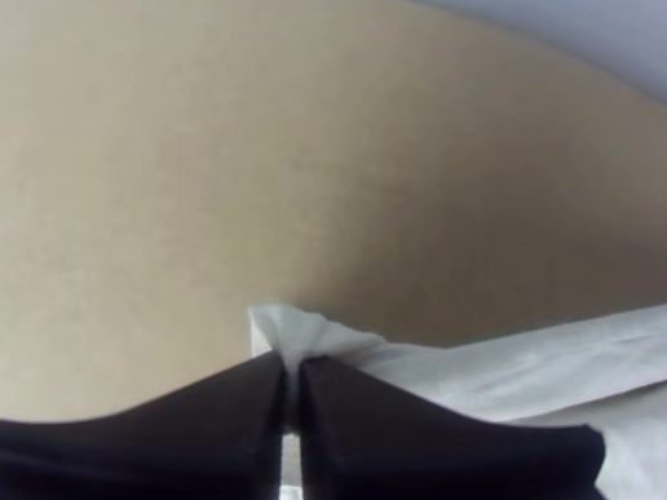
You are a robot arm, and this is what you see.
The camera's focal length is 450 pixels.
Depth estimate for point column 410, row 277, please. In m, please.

About 0.189 m from the camera.

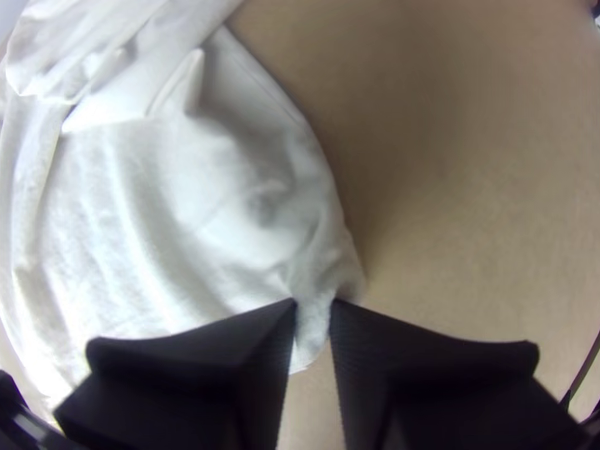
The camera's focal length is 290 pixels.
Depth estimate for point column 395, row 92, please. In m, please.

About 0.136 m from the camera.

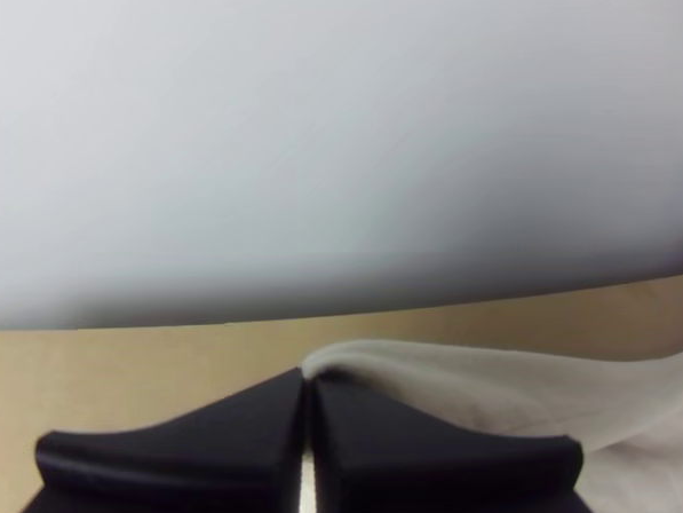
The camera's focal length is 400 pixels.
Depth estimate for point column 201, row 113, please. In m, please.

About 0.273 m from the camera.

